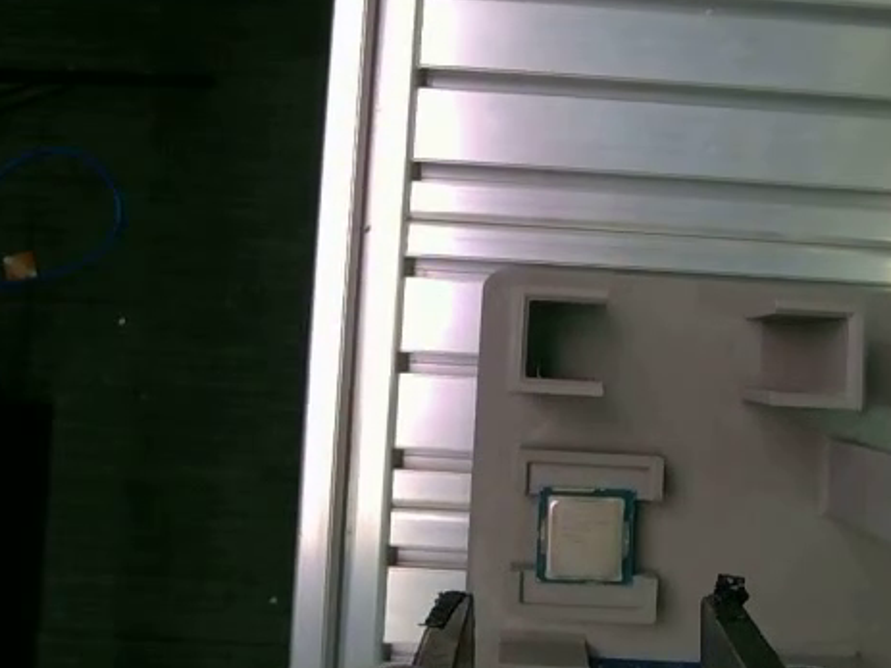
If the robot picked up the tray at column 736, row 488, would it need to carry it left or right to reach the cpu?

left

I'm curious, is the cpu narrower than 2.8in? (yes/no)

yes

